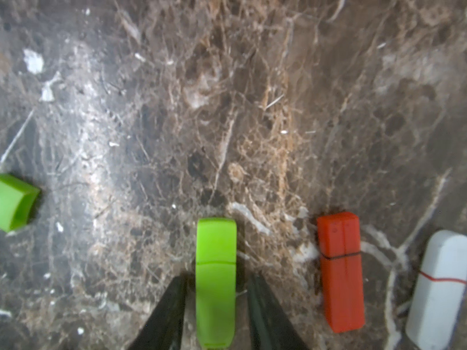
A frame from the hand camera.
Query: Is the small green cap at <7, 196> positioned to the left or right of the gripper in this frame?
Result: Left
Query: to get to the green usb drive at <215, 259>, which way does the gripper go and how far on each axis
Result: 0.002 m left / 0.017 m up / 0.000 m back
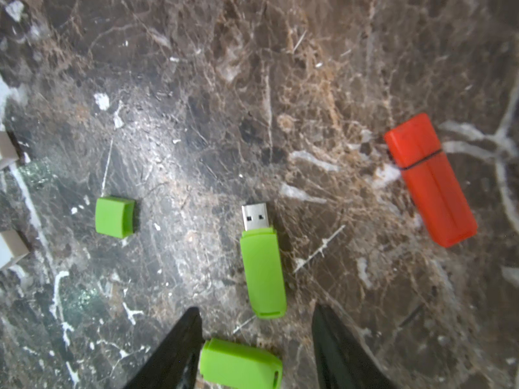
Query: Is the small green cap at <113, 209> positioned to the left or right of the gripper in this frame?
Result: Left
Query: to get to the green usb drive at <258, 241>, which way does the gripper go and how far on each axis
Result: 0.001 m left / 0.021 m up / 0.023 m forward
